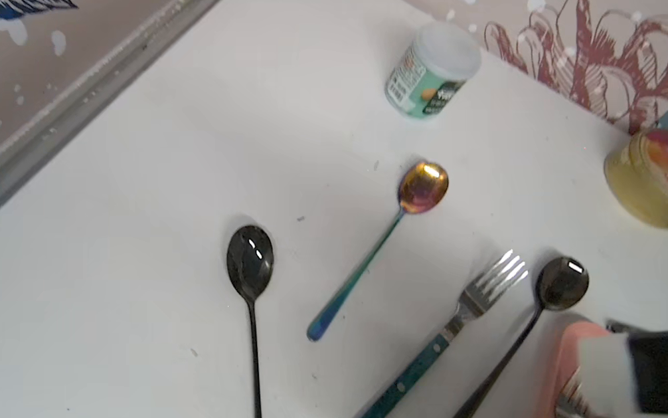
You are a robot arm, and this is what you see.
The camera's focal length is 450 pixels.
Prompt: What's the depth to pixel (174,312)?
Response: Maybe 325 mm.

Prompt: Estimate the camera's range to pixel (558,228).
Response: Roughly 518 mm from the viewpoint.

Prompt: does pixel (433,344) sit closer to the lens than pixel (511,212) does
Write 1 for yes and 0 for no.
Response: 1

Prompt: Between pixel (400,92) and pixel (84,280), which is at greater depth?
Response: It would be pixel (400,92).

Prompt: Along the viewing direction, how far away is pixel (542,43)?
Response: Maybe 619 mm.

